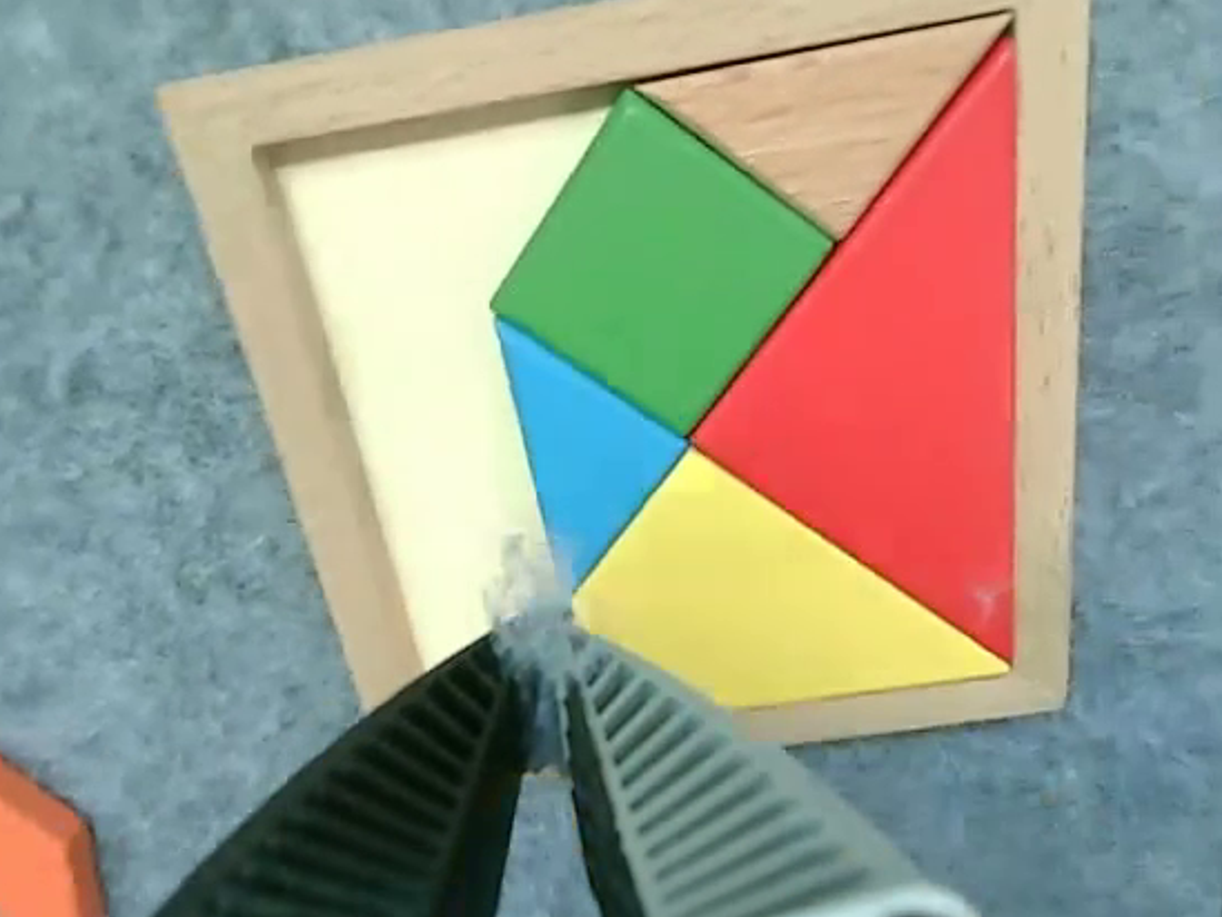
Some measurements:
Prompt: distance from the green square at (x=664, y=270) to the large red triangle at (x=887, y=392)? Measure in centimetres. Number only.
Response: 3.7

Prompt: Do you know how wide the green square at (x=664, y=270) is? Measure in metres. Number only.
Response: 0.034

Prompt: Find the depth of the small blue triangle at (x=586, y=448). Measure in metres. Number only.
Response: 0.150

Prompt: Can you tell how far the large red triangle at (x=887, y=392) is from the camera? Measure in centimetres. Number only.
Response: 14.6

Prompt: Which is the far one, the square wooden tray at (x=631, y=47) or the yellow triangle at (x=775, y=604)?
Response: yellow triangle

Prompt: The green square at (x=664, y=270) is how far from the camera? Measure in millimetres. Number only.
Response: 139

